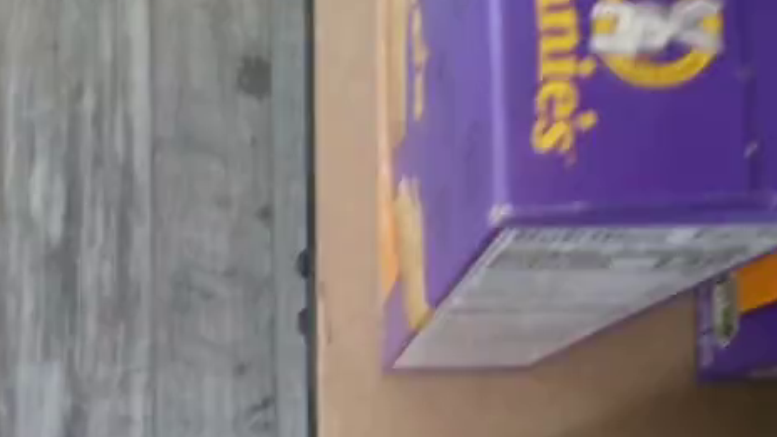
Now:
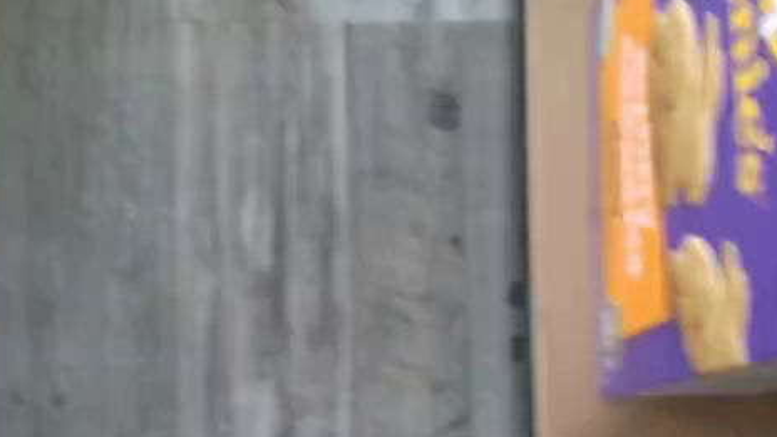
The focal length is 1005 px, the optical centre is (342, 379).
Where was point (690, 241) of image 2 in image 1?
[402, 184]
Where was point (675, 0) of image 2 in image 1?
out of view
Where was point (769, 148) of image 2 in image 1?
[425, 60]
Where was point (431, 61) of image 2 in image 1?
[238, 25]
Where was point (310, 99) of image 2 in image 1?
[108, 61]
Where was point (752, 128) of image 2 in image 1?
[419, 42]
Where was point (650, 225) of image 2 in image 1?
[388, 174]
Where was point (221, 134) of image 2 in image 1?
[10, 96]
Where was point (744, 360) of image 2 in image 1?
[426, 304]
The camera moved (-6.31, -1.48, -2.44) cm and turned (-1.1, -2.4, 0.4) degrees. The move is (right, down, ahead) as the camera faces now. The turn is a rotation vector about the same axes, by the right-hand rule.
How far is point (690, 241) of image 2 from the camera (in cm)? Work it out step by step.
Match in image 1: (402, 184)
Lens distortion: small
With the camera's turn undone = (402, 184) rotated by (1.1, 2.4, -0.4) degrees = (443, 163)
Shift in x = 443 − 690 = -247 px
Pixels from centre = 443 − 342 = 101 px
Depth = (focal length × move right − pixels from centre × move ahead) / shift = (1005 × (-6.31) − 101 × (-2.44)) / (-247) = (-6341.55 − (-246.44)) / (-247) = -6095.11 / (-247) = 24.7 cm
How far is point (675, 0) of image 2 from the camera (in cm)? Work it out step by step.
Match in image 1: out of view, so can't triangulate
Depth by eye ≈ 25.7 cm
